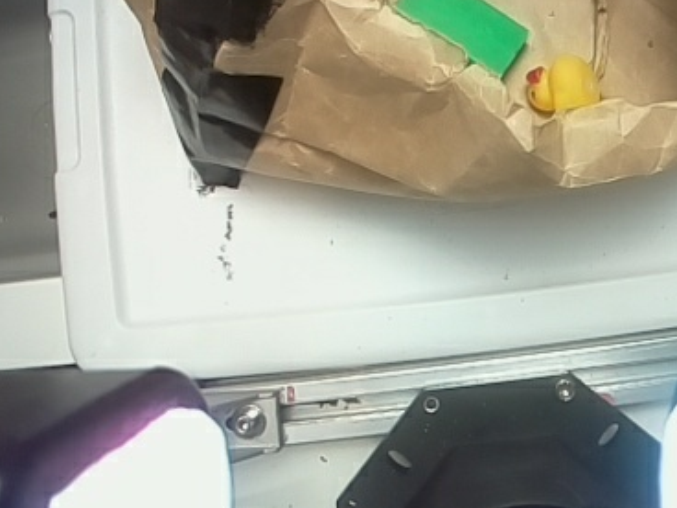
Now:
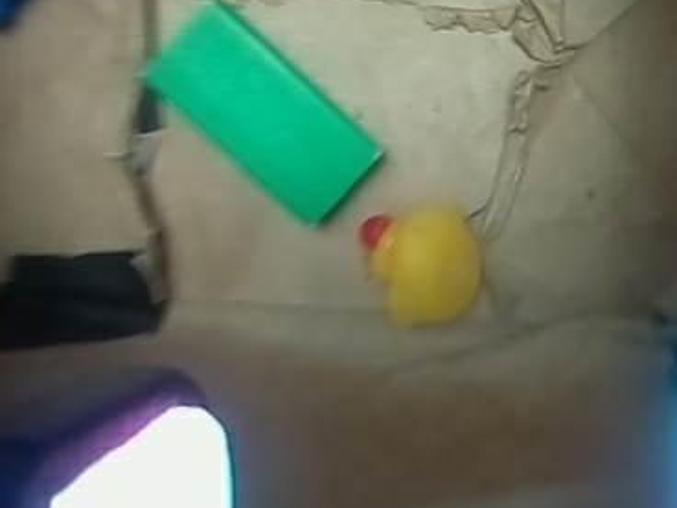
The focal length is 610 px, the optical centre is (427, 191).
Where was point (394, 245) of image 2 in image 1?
[549, 75]
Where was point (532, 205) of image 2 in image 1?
[619, 55]
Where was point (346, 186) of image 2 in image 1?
[514, 51]
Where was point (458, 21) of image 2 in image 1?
out of view
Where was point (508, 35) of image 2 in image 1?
out of view
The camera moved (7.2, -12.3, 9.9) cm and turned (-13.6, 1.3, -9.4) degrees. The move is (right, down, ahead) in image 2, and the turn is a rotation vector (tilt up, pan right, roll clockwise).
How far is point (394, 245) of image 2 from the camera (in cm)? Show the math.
Match in image 1: (549, 75)
Lens distortion: small
Corrected for the turn = (549, 75) rotated by (13.6, -1.3, 9.4) degrees = (574, -61)
Parallax in y = -61 - 245 = -306 px
Pixels from centre = -61 - 191 = -252 px
Depth = (focal length * move down - pixels from centre * move ahead) / parallax = (610 * (-12.3) - (-252) * 9.9) / (-306) = (-7503 - (-2494.8)) / (-306) = -5008.2 / (-306) = 16.4 cm
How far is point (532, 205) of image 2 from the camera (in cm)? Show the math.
Match in image 1: (619, 55)
Lens distortion: small
Corrected for the turn = (619, 55) rotated by (13.6, -1.3, 9.4) degrees = (652, -70)
Parallax in y = -70 - 205 = -275 px
Pixels from centre = -70 - 191 = -261 px
Depth = (focal length * move down - pixels from centre * move ahead) / parallax = (610 * (-12.3) - (-261) * 9.9) / (-275) = (-7503 - (-2583.9)) / (-275) = -4919.1 / (-275) = 17.9 cm
